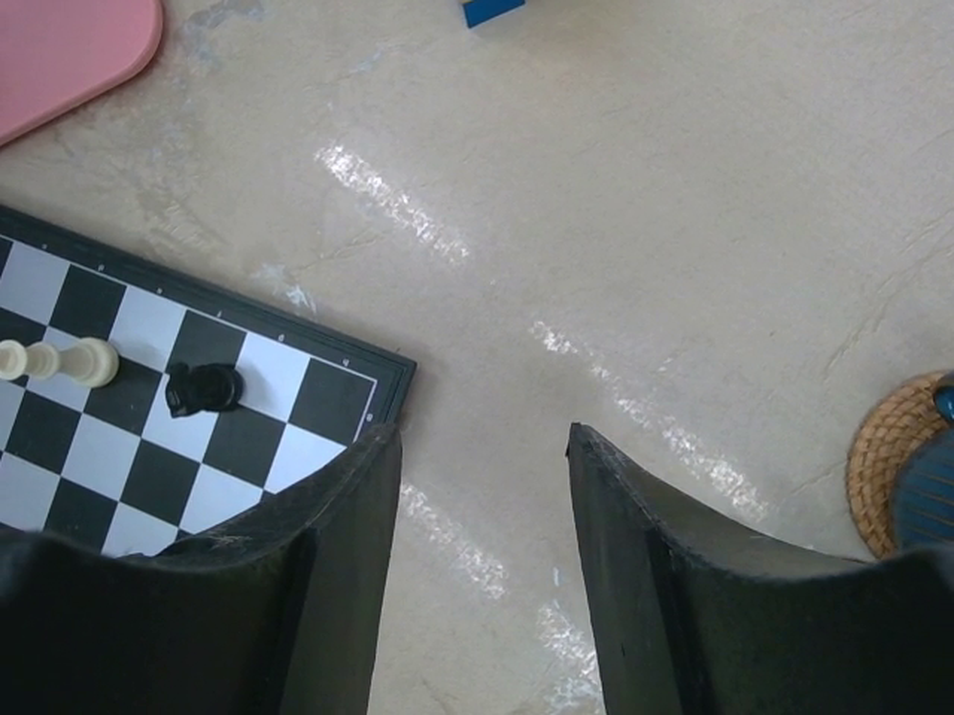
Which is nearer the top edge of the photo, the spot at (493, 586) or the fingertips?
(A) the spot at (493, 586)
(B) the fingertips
B
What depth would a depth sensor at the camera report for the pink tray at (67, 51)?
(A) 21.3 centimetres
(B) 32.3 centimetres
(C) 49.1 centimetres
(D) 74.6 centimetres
B
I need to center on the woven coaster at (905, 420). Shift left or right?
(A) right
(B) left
A
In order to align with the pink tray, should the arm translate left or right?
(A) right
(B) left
B
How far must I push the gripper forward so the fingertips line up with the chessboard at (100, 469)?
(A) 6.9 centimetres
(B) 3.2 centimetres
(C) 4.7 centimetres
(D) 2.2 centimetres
A
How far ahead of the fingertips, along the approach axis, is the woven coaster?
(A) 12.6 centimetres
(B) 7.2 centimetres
B
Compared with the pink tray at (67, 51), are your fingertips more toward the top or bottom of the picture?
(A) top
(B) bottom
B
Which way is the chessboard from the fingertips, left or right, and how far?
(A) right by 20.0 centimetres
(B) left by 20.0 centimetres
B
